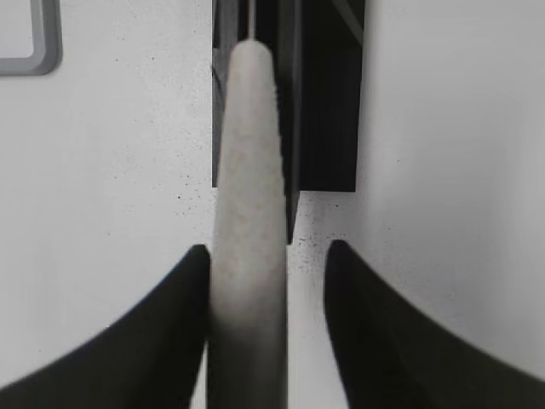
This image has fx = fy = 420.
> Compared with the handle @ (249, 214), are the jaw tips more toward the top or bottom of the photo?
Bottom
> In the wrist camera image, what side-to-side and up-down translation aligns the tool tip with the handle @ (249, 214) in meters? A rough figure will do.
0.00 m left and 0.03 m up
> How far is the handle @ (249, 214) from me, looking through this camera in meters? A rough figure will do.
Around 0.09 m
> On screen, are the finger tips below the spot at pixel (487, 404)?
No
